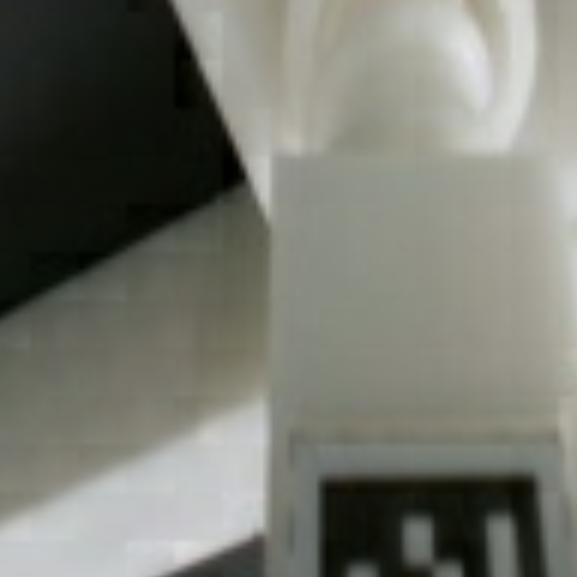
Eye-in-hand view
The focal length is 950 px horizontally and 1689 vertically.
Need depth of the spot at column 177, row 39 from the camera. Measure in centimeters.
Depth: 16.3 centimeters.
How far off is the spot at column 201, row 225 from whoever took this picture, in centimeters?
18.1 centimeters or so.
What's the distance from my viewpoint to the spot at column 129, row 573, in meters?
About 0.183 meters.
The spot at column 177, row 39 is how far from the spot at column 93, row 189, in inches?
Straight line: 1.1 inches.
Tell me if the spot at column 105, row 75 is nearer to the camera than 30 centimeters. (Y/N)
Y
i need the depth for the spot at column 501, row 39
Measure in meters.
Close to 0.102 meters.
